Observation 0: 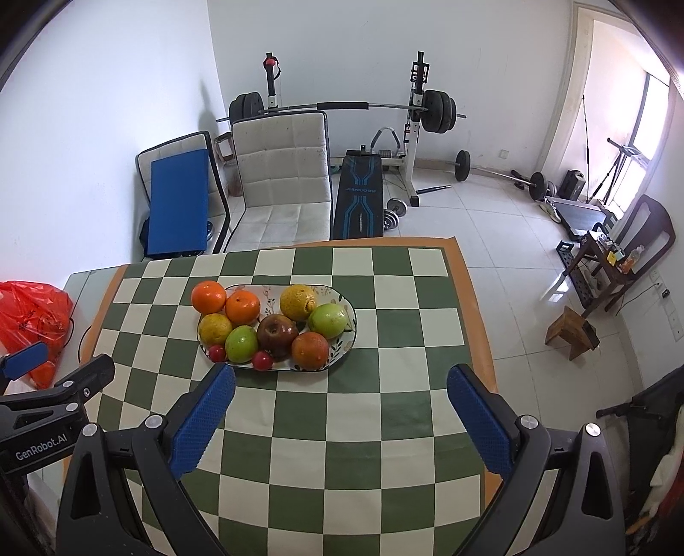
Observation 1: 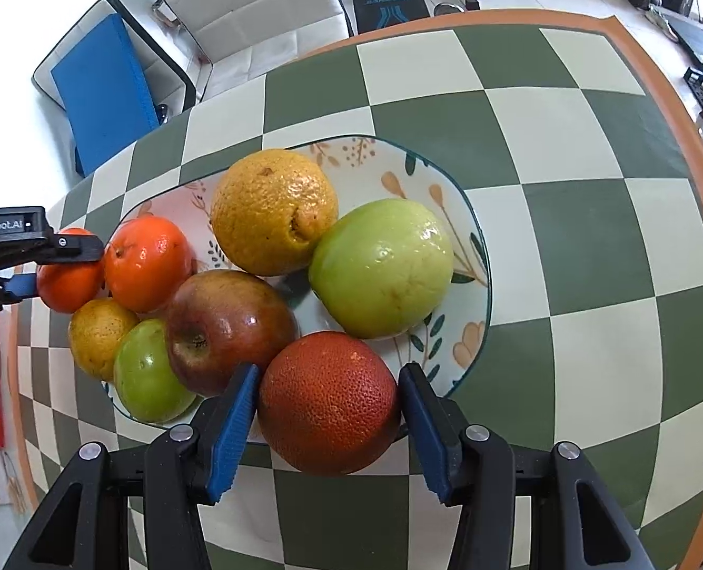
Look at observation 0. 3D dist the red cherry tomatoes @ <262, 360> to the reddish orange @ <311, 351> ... 0.076 m
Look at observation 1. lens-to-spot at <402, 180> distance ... 0.156 m
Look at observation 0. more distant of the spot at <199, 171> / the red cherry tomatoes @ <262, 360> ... the spot at <199, 171>
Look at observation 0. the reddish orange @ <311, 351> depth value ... 0.347 m
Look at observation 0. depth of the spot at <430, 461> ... 0.308 m
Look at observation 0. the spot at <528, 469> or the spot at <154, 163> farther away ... the spot at <154, 163>
